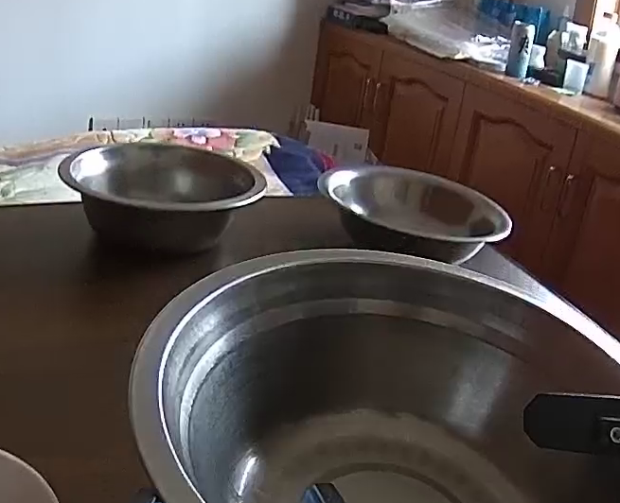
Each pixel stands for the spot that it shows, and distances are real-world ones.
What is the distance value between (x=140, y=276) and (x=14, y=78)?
1.771m

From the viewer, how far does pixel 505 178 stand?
5.246ft

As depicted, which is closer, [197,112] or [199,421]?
[199,421]

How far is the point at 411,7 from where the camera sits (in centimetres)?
192.6

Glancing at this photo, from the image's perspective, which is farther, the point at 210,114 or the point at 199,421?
the point at 210,114

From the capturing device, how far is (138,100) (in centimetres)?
210.1

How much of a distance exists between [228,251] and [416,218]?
0.148 meters

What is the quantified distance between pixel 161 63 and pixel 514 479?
6.724 ft

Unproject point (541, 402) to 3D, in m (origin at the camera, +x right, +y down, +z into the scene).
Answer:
(0.068, 0.042, 0.195)

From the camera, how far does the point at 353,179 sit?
1.602 feet

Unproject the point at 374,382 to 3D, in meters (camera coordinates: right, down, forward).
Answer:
(0.022, 0.043, 0.233)

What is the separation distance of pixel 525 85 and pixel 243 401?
155.2cm

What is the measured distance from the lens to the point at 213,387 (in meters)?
0.199

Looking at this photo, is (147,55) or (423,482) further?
(147,55)

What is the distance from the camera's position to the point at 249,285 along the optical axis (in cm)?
21.5

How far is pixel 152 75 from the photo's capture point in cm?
208.8

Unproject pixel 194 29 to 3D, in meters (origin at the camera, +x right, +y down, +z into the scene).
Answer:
(-0.341, -0.690, 2.089)

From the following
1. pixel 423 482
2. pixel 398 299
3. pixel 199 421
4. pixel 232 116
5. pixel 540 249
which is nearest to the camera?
pixel 199 421

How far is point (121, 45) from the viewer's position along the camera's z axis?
6.579 feet

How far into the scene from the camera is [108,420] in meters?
0.264

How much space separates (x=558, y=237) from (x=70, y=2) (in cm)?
145.6

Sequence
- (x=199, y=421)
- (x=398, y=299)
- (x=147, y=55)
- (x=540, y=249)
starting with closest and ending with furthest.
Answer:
(x=199, y=421)
(x=398, y=299)
(x=540, y=249)
(x=147, y=55)

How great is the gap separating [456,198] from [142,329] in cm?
26.9
